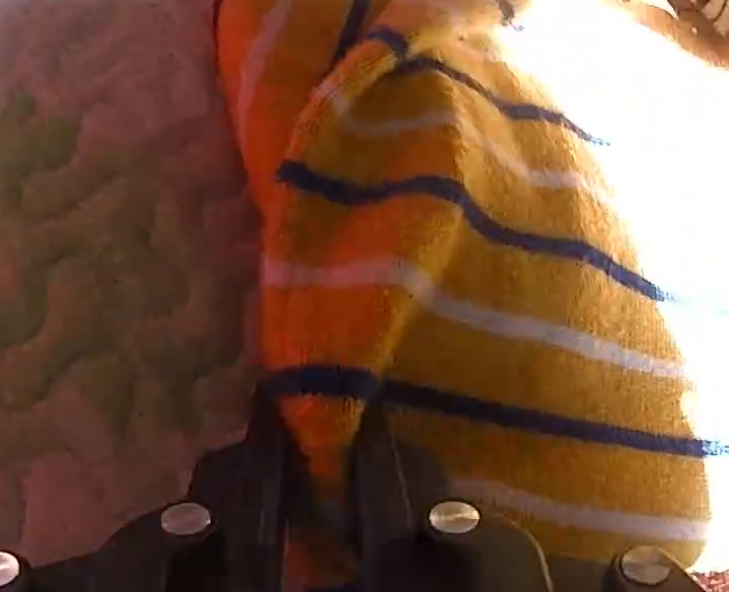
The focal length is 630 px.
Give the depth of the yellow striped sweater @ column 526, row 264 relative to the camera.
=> 13.6 centimetres.
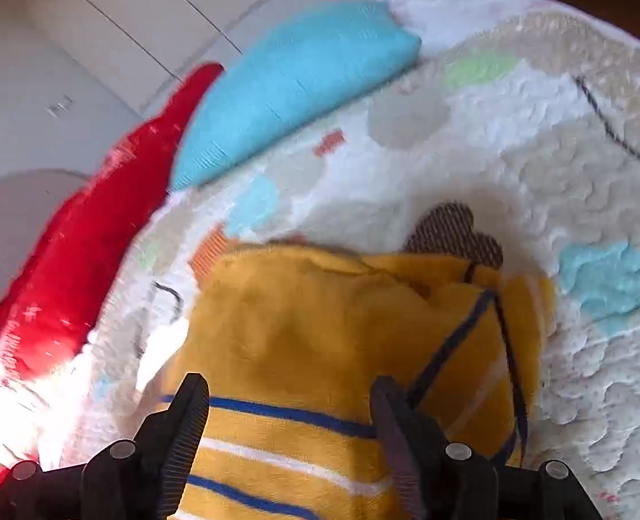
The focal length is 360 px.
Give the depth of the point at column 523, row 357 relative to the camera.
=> 12.8 centimetres.
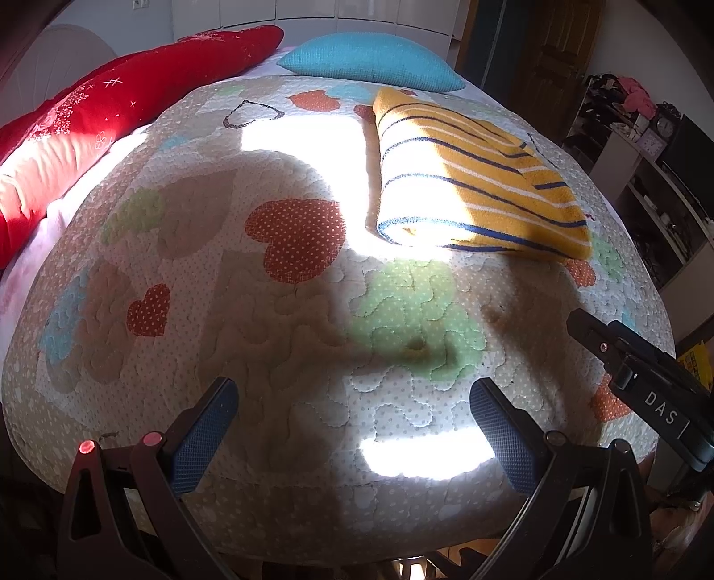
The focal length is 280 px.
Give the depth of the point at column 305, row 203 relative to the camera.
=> 22.6 centimetres.
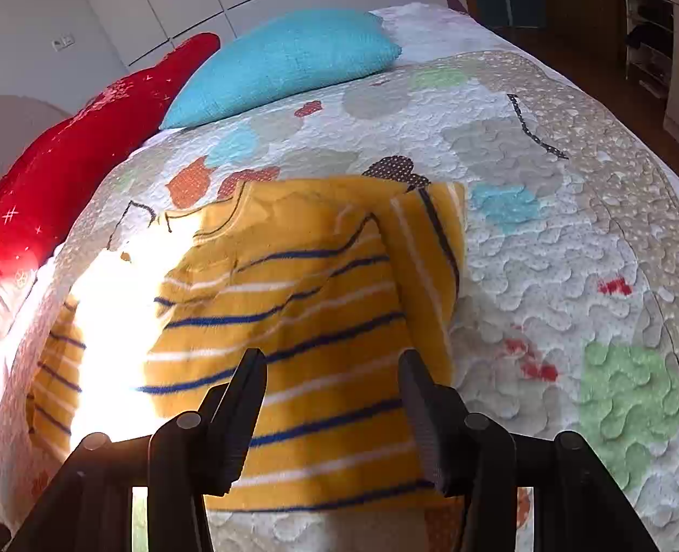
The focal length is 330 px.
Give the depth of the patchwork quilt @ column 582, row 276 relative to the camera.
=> 17.7 centimetres.
